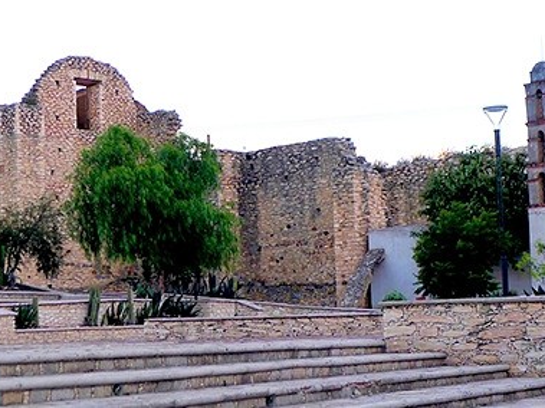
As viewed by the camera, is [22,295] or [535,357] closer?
[535,357]

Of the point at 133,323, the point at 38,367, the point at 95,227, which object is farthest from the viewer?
the point at 95,227

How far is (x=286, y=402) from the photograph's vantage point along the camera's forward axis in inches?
374

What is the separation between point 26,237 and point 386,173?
10.7 m

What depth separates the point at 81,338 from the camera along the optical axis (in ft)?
57.5

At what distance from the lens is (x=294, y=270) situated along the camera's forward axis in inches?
1300

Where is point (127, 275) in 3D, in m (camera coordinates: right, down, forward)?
(-4.31, 2.11, 33.33)

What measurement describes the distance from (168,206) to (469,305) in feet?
47.5

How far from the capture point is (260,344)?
1192 centimetres

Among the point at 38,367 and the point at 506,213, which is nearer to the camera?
the point at 38,367

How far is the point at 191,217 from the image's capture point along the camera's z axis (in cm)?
2684

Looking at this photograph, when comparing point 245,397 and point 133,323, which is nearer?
point 245,397

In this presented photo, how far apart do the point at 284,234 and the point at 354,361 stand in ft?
72.0

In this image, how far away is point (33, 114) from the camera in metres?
32.1

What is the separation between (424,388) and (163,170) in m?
16.6

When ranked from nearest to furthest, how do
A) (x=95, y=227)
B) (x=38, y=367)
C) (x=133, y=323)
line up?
(x=38, y=367), (x=133, y=323), (x=95, y=227)

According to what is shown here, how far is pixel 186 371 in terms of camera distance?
31.1 ft

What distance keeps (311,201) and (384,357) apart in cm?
2049

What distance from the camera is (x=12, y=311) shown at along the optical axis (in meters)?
18.0

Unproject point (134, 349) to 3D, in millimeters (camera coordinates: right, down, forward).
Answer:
(-1241, 1313, 10100)

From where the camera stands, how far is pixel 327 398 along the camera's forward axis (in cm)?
997

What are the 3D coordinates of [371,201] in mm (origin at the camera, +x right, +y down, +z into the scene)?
(2805, -61, 32129)

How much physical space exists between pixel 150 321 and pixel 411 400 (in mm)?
7216
